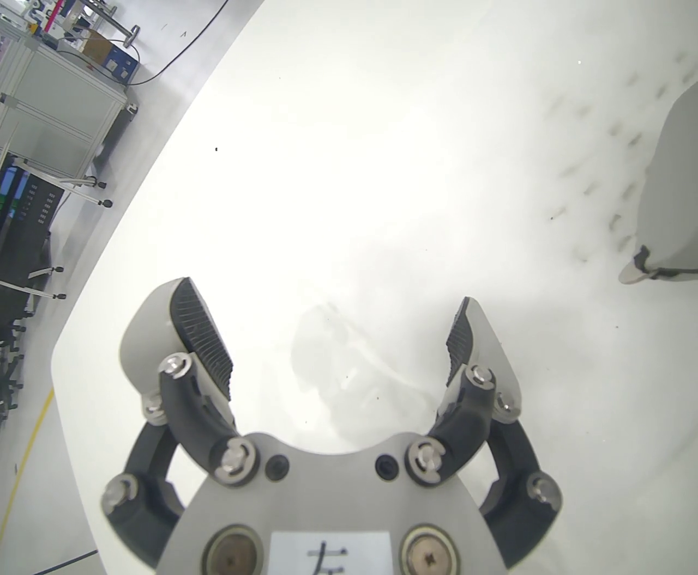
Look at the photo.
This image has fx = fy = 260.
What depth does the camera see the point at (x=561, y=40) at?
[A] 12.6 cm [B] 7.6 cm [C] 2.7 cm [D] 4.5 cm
A

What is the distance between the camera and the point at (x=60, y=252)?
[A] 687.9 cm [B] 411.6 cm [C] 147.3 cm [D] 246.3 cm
D

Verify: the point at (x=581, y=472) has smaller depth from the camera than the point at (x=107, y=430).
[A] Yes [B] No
A

